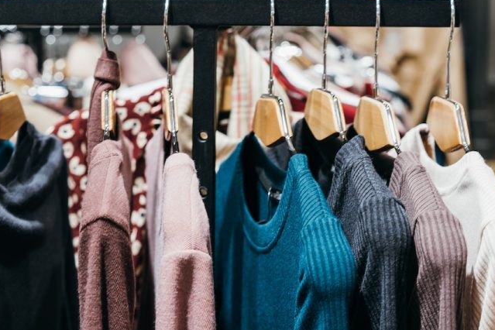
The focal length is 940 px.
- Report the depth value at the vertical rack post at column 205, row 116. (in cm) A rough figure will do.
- ~102 cm.
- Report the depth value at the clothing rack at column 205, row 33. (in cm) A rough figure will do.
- ~100 cm.
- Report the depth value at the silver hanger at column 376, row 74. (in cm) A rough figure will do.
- ~101 cm.
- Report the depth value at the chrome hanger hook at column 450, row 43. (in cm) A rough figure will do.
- ~99 cm.
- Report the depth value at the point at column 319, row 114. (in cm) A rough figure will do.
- ~104 cm.
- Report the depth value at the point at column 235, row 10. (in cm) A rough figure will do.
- ~99 cm.
